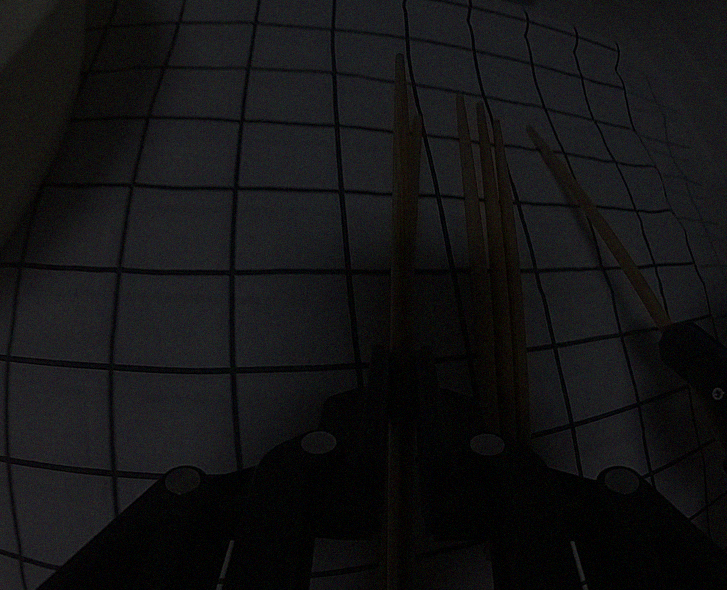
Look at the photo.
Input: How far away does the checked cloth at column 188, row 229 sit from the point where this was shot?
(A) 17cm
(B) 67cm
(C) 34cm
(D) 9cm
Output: (A) 17cm
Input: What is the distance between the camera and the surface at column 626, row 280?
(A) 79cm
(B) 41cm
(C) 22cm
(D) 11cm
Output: (C) 22cm
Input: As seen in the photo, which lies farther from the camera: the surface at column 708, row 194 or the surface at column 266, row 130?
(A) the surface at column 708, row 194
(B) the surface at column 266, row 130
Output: (A) the surface at column 708, row 194
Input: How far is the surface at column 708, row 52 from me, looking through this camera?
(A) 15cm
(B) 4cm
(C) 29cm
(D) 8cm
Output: (C) 29cm
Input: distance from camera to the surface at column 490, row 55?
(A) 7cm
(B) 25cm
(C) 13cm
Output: (B) 25cm
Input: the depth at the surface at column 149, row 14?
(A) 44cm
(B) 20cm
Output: (B) 20cm
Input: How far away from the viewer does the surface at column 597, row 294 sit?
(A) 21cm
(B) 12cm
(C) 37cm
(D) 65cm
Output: (A) 21cm
